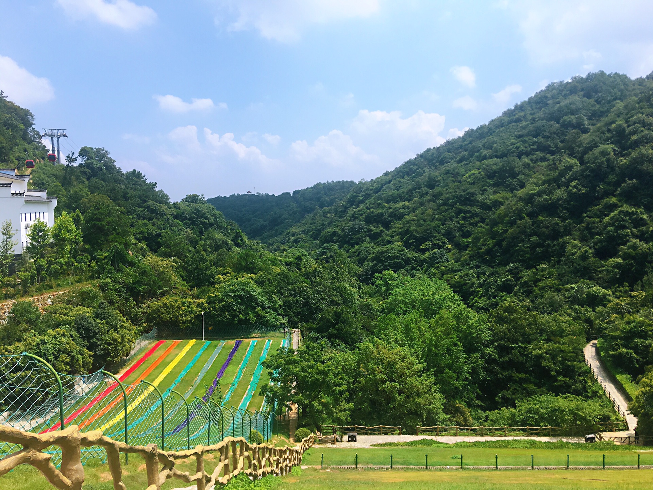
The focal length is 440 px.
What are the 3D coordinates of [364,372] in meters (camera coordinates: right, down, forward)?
(2.11, 7.17, 24.70)

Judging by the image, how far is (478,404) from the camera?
29.8 m

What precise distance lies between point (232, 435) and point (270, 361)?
13567mm

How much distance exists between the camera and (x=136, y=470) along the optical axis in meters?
5.39

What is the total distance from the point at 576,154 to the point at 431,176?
26247mm

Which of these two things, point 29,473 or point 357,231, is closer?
point 29,473

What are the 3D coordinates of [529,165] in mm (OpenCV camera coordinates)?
(29888, -11630, 64750)

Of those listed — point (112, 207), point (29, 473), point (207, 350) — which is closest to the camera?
point (29, 473)

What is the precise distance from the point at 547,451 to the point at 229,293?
2774 cm

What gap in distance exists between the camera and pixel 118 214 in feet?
149

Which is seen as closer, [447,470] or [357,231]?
[447,470]

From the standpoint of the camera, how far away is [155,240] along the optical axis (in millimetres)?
55375

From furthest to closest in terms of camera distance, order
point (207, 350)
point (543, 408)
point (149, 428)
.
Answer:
point (207, 350)
point (543, 408)
point (149, 428)

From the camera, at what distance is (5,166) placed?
164 ft

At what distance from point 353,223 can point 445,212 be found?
56.1 ft

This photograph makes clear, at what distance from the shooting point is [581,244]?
45.0 meters

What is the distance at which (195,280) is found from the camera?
46.4 metres

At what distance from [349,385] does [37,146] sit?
6238cm

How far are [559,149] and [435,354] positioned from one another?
48045mm

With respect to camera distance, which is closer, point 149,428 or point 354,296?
point 149,428

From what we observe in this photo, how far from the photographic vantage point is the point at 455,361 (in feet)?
99.2

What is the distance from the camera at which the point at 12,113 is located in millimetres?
62562

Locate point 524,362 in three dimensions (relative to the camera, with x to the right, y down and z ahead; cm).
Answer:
(1421, 847, 3162)
